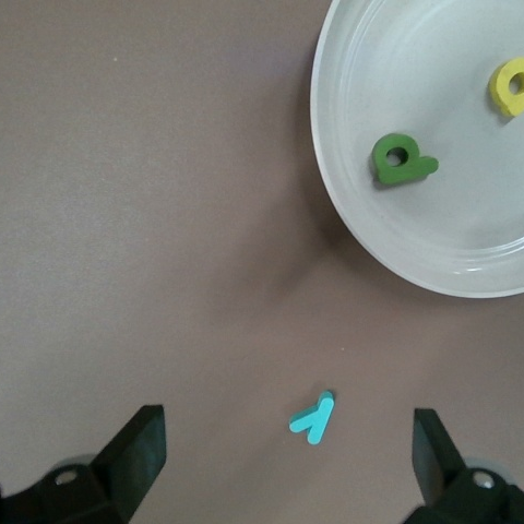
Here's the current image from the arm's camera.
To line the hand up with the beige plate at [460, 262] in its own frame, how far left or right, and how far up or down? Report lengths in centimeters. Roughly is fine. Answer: 9 to the right; 5 up
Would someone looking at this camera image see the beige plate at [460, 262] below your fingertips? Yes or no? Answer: no
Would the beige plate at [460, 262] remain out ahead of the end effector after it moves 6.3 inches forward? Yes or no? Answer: no
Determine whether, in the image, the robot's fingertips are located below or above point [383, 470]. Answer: above
